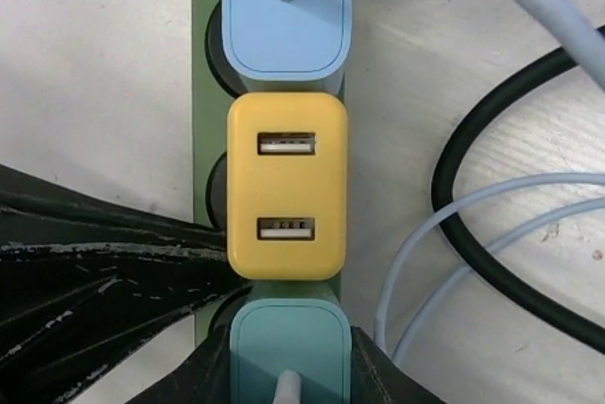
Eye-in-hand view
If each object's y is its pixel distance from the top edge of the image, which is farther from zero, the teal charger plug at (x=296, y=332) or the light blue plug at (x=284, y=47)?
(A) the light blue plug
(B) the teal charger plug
B
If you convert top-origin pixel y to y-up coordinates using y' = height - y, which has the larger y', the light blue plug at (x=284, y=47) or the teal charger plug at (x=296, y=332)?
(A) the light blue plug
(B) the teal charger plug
A
